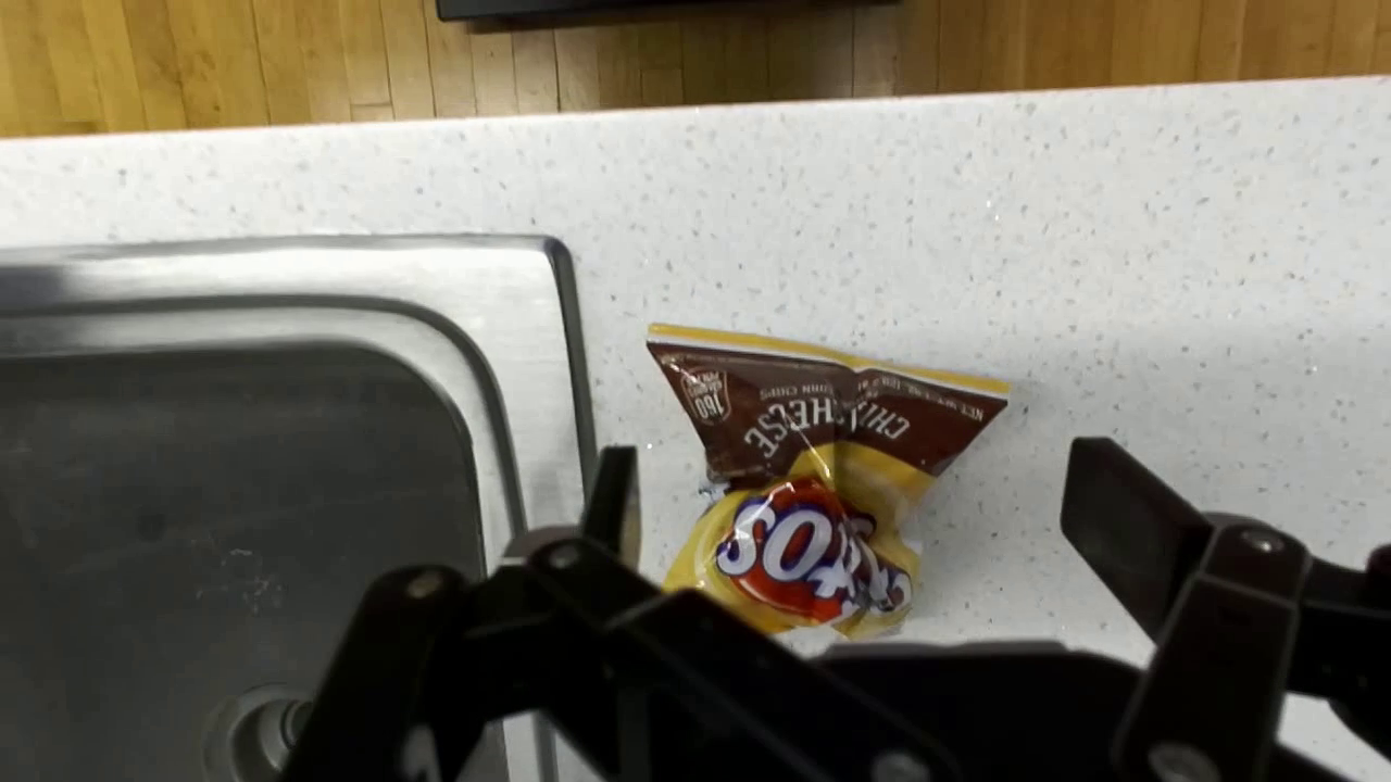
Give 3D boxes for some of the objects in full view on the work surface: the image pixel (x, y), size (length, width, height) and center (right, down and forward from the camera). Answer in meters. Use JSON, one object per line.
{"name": "brown yellow chip bag", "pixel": [823, 455], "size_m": [0.118, 0.092, 0.058], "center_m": [0.038, 0.030, 0.283]}

